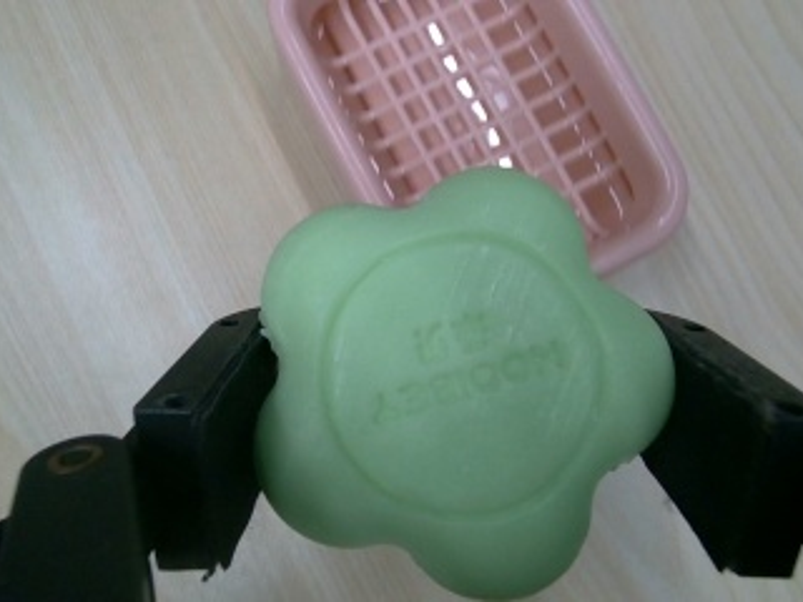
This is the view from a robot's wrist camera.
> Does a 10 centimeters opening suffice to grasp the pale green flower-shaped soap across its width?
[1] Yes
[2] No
1
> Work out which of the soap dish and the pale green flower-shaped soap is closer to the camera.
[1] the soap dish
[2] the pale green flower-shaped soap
2
